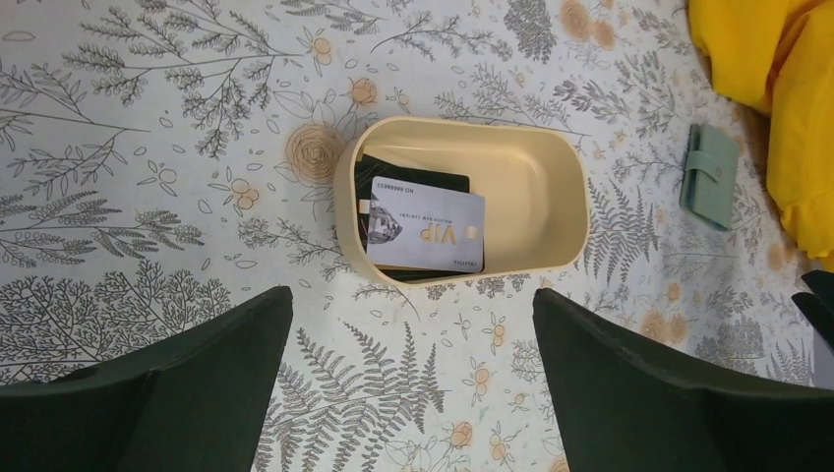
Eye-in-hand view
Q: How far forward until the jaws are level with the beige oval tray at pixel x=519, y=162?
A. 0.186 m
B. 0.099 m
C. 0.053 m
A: A
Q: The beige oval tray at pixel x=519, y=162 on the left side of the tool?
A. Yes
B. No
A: B
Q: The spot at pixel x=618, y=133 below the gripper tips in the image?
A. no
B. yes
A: A
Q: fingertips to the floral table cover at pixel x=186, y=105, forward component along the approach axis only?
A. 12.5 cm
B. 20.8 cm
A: A
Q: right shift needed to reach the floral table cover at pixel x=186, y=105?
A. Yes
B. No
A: B
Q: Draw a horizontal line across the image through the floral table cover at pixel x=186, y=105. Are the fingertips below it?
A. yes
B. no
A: A
